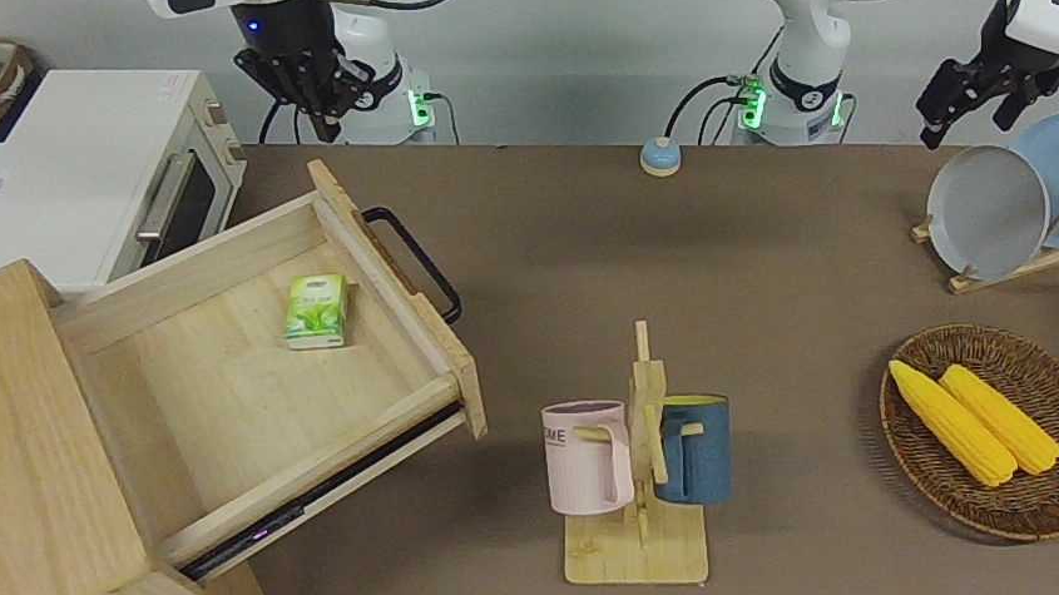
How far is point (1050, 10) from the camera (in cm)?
60.3
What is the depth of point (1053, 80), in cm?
75.7
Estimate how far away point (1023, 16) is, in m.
0.605
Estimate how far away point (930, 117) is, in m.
0.738
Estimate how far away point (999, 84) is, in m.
0.715
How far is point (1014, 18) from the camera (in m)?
0.612
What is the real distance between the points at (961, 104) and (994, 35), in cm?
7.1
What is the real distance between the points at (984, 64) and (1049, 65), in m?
0.052
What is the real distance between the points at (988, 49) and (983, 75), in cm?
2.4
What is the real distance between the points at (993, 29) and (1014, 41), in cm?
2.4
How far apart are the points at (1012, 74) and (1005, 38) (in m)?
0.057
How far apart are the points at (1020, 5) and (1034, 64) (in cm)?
8.7
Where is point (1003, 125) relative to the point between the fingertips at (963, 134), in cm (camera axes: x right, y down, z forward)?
4.4, -1.0, 0.3
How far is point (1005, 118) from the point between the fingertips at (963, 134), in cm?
4.7
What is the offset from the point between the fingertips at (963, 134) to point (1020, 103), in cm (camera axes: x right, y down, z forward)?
4.8, -2.7, -2.3
